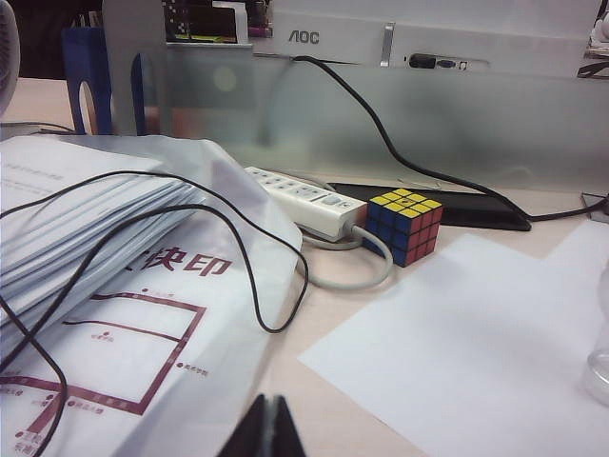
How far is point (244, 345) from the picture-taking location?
1.042 ft

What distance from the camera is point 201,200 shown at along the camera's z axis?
43.9cm

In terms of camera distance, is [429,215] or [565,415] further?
[429,215]

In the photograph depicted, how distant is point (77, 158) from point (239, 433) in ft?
1.410

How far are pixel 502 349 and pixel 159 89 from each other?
0.535m

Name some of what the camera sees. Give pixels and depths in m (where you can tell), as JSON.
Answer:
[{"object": "plastic bag", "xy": [107, 288], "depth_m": 0.352}, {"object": "coloured cube", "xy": [402, 224], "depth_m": 0.431}, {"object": "black cable", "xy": [246, 260]}]

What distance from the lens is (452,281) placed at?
43.0 cm

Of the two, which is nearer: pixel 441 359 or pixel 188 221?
pixel 441 359

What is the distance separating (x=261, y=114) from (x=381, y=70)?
18.4cm

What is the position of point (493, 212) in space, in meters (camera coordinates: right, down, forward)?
(0.235, -0.022, 0.564)

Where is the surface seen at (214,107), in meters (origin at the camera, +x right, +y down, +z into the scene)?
(-0.146, -0.183, 0.646)

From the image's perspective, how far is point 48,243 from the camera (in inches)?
12.32

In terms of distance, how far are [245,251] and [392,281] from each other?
0.150m

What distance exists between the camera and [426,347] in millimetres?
344

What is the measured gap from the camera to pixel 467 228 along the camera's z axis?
21.06 inches

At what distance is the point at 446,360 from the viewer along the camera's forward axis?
1.092 feet

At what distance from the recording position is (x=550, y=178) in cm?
65.7

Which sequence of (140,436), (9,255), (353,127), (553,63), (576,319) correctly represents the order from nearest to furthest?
(140,436), (9,255), (576,319), (353,127), (553,63)
